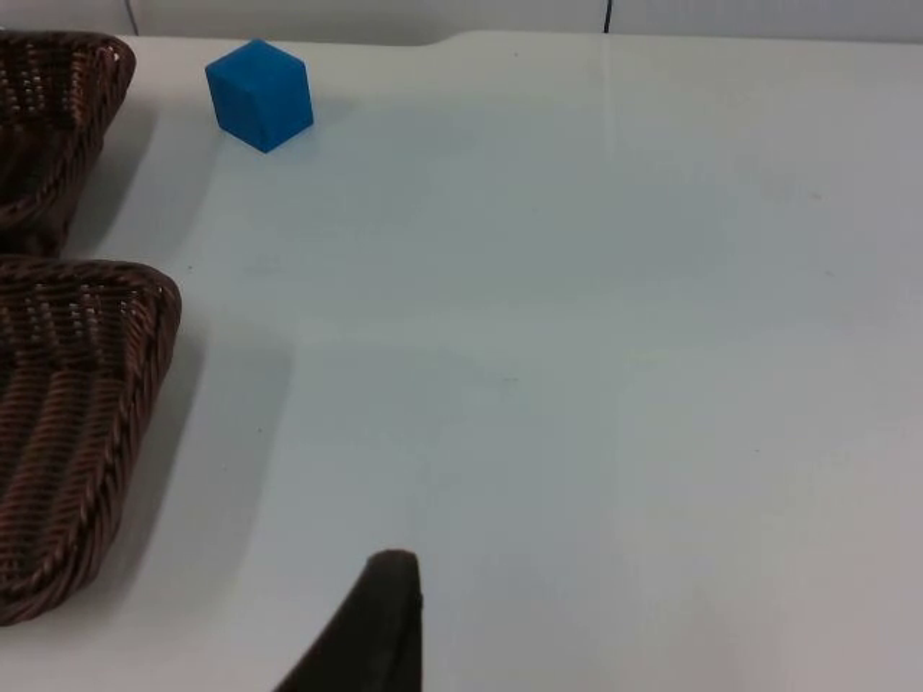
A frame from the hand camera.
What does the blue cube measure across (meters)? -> 0.074 m
